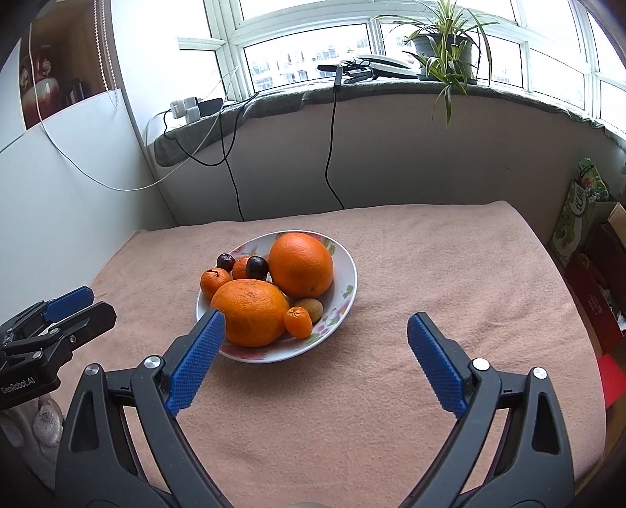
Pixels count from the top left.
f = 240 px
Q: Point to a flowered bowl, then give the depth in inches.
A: (344, 290), 9.0 in
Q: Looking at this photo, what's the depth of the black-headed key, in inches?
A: I can't see the black-headed key here.
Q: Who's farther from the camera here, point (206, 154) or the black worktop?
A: I can't tell, because I don't see any black worktop.
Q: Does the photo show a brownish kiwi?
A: Yep.
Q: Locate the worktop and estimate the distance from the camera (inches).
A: (450, 274), 9.7 in
